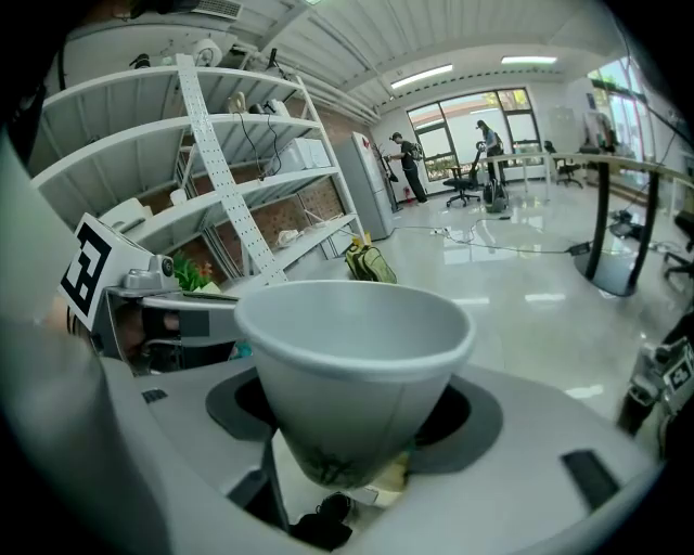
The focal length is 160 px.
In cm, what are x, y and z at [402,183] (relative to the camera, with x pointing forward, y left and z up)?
(411.4, -150.2, 256.0)

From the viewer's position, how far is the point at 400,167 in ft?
12.819

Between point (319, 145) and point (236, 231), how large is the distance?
3.138 ft

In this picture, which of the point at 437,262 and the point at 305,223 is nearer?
the point at 437,262

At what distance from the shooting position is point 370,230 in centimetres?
228.7

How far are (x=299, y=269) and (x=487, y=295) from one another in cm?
158.3

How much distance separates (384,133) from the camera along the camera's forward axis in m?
3.600

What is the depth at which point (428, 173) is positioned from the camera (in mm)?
3886

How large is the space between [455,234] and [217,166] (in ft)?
6.772

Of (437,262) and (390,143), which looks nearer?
(437,262)

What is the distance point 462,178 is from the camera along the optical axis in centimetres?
224.6

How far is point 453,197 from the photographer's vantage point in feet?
8.293

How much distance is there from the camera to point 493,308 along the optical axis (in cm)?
72.2

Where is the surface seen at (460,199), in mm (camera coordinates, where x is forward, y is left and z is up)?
(2741, -2225, 1505)

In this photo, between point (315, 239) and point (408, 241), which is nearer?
point (315, 239)

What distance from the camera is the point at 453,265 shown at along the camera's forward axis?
119.0 cm

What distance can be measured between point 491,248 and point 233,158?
2258 mm
